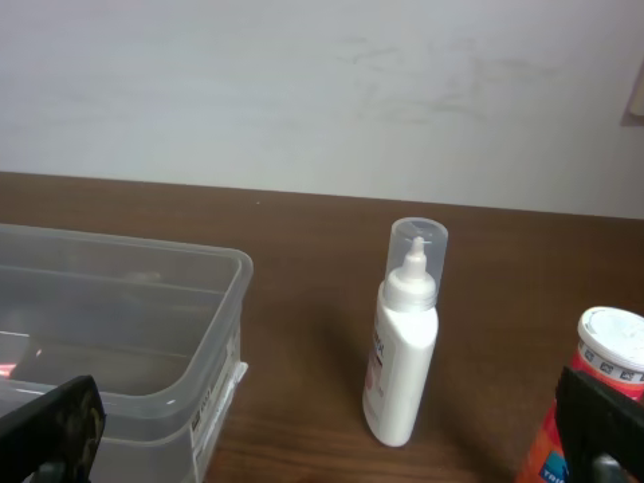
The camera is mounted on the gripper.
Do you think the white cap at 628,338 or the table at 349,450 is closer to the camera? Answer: white cap
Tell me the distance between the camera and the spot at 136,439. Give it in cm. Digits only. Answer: 19.7
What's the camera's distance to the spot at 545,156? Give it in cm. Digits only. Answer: 58.6
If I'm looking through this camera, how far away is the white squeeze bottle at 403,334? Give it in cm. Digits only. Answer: 23.5
